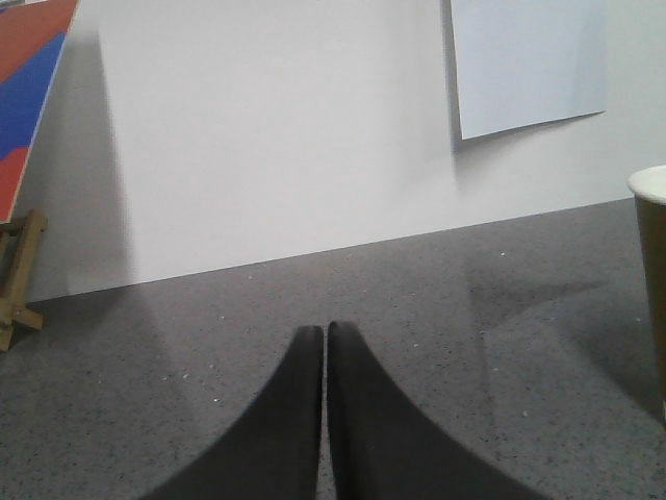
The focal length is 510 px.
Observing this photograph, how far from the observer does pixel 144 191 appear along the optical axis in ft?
2.16

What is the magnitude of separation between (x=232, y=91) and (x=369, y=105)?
0.555ft

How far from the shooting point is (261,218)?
2.217 feet

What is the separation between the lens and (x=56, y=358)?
0.50 m

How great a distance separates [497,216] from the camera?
670mm

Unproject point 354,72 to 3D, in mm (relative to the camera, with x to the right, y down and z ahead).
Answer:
(41, -188, 623)

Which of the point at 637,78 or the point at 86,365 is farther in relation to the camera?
the point at 637,78

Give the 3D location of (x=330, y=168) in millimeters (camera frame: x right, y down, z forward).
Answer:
(13, -76, 659)

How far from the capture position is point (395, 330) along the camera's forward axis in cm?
41.9

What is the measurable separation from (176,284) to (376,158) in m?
0.30

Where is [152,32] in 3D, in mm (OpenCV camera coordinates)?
(-197, -228, 606)

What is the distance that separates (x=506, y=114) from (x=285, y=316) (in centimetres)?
34.5

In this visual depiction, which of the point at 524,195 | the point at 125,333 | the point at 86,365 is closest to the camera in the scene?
the point at 86,365

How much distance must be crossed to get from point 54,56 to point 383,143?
370mm

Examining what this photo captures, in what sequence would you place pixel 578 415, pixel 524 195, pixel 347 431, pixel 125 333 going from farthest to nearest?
1. pixel 524 195
2. pixel 125 333
3. pixel 578 415
4. pixel 347 431

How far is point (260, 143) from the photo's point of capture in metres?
0.65

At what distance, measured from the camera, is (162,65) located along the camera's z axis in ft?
2.02

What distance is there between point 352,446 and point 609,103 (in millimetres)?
666

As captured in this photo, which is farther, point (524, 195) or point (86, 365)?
point (524, 195)

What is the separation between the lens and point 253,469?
0.07 meters

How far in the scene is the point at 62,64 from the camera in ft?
2.01

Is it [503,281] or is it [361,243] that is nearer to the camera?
[503,281]

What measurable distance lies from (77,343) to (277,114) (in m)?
0.34
